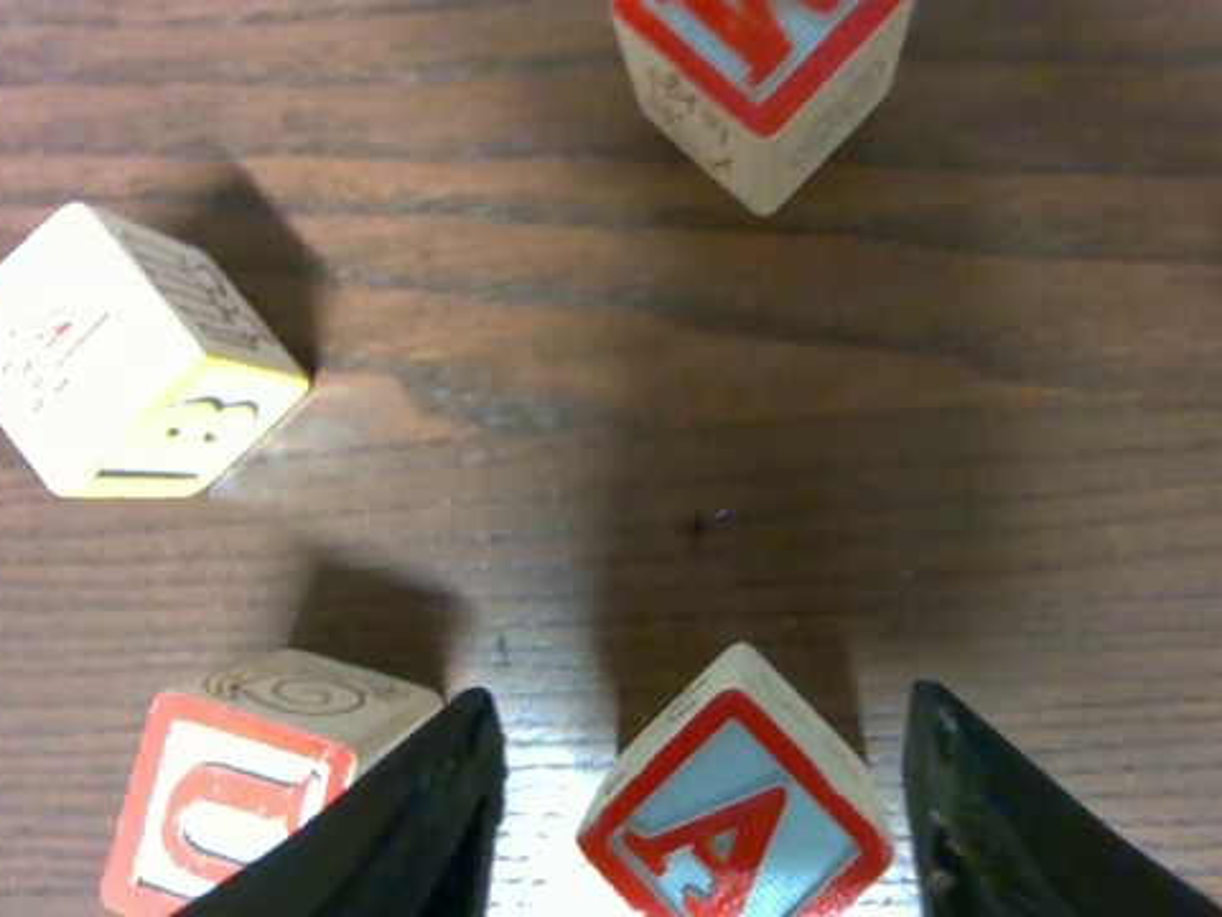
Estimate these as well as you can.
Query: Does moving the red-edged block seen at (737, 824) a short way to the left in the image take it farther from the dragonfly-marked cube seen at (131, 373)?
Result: no
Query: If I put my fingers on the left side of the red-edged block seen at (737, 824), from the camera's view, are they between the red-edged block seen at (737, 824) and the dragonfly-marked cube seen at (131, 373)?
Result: yes
